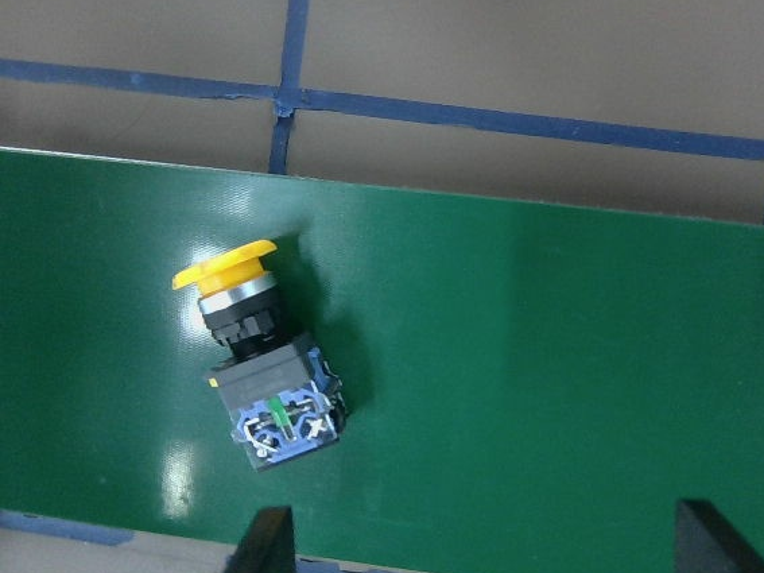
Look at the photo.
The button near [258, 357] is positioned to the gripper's left.
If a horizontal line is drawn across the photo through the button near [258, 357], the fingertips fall below it.
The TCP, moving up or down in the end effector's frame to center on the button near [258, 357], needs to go 2.5 centimeters up.
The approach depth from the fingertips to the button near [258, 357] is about 7.3 centimeters.
